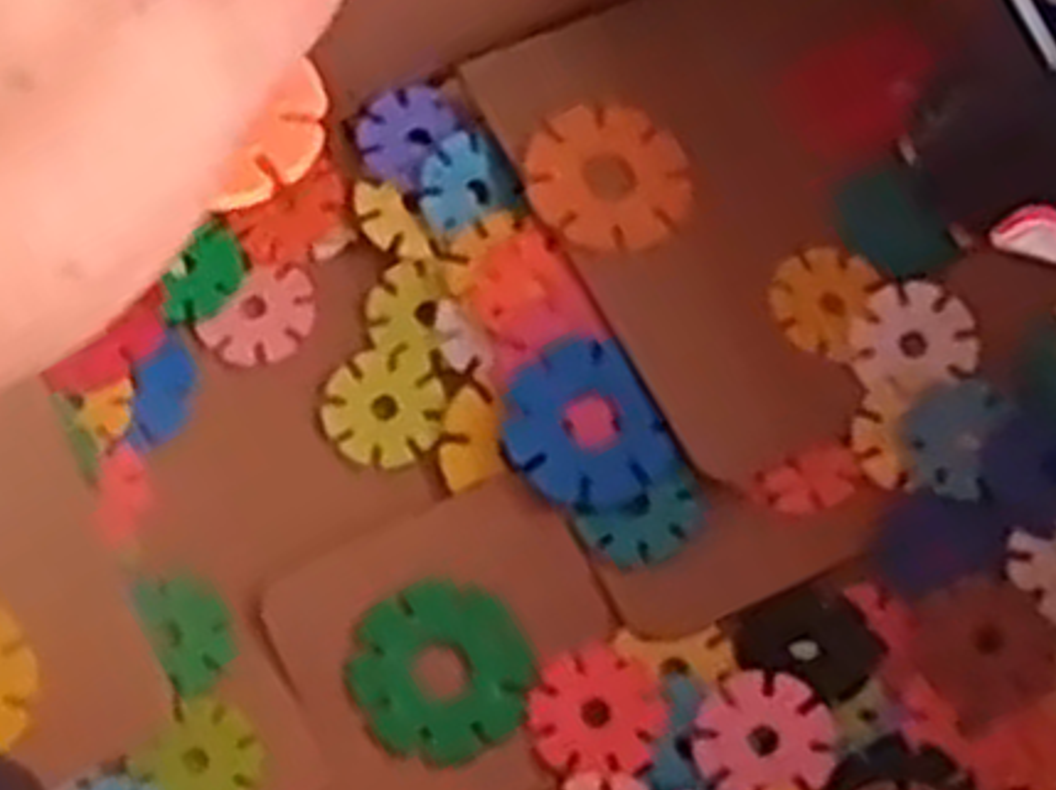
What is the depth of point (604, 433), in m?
0.47
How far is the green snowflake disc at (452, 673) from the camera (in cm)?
46.6
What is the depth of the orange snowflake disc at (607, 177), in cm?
49.0
